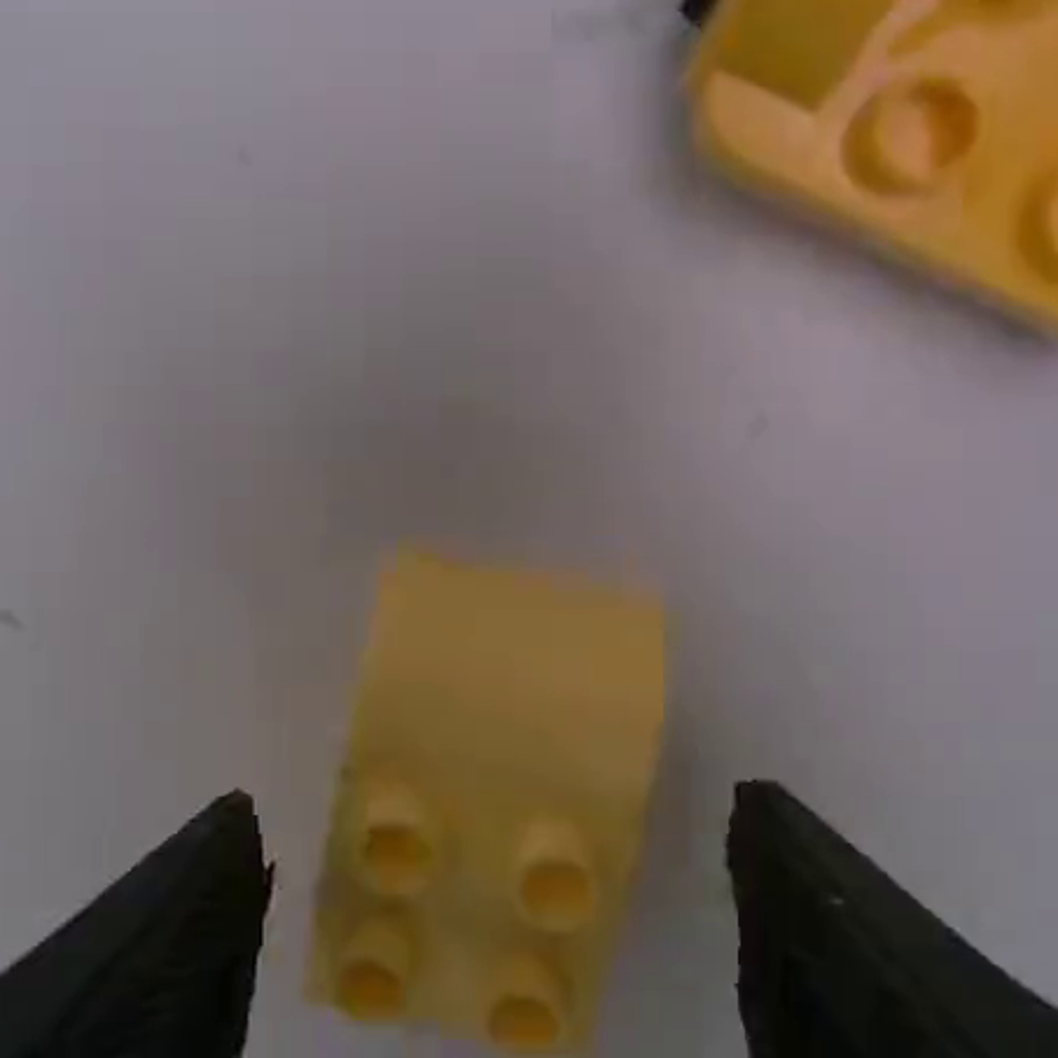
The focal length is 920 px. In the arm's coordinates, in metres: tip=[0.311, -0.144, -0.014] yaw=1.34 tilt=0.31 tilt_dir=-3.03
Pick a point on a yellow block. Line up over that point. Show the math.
Yellow block: at (498, 720)
Going straight down, the gripper lands at: (501, 837)
Offset right in the image ≈ 0.001 m
Offset up in the image ≈ 0.015 m
Image right, in the arm's axes = (cos(yaw), sin(yaw)) = (cos(1.34), sin(1.34)) = (0.229, 0.973)
Image up, in the arm's axes = (-sin(yaw), cos(yaw)) = (-0.973, 0.229)
Move = offset right × image right + offset up × image up = 0.001 × (0.229, 0.973) + 0.015 × (-0.973, 0.229) = (-0.014, 0.004) m
Goal = tip + move = (0.311, -0.144) + (-0.014, 0.004) = (0.297, -0.140) m
Distance to move = √((-0.014)² + 0.004²) = 0.015 m
Lined up before the move (within 0.02 m)? 0.015 < 0.02, so yes
